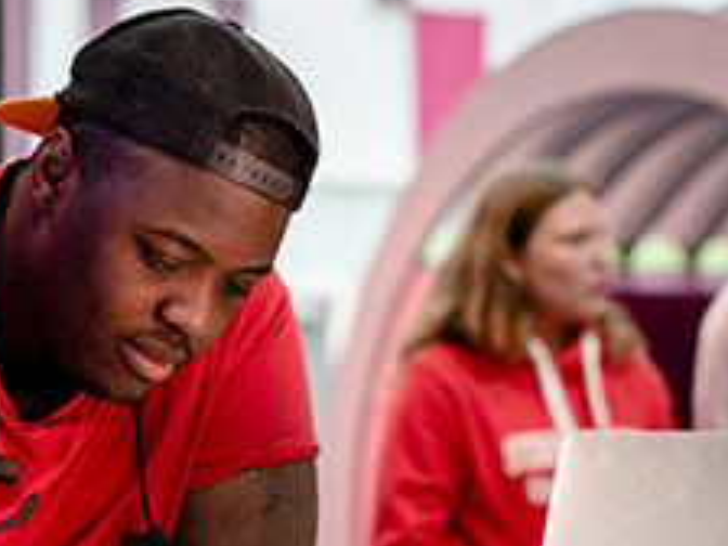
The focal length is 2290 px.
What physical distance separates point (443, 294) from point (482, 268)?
98 millimetres

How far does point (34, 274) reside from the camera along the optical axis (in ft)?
7.02

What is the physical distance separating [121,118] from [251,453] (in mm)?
428

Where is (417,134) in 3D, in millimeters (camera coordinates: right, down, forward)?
(307, -799, 13368)

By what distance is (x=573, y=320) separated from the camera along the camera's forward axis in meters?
4.62

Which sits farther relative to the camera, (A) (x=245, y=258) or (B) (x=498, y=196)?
(B) (x=498, y=196)

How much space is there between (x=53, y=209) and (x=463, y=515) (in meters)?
2.46

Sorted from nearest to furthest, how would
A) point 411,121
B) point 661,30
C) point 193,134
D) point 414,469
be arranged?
point 193,134, point 414,469, point 661,30, point 411,121

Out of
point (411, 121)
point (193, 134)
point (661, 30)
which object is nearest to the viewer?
point (193, 134)

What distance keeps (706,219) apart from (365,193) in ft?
19.1

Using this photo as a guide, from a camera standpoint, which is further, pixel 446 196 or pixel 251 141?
pixel 446 196

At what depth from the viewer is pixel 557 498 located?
1.84 metres

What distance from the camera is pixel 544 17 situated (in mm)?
14224

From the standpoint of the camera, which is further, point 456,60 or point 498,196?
point 456,60

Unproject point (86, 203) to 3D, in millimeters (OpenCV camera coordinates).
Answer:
(-254, -64, 2088)

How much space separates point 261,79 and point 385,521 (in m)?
2.43

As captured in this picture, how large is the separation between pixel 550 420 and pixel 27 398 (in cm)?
239

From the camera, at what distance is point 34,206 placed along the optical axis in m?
2.16

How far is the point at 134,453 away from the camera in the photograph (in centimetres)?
227

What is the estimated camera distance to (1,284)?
7.15 ft

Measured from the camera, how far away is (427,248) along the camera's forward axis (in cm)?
743

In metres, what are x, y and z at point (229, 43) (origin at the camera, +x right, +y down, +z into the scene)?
(-0.12, -0.21, 2.10)

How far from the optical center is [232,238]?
2034mm
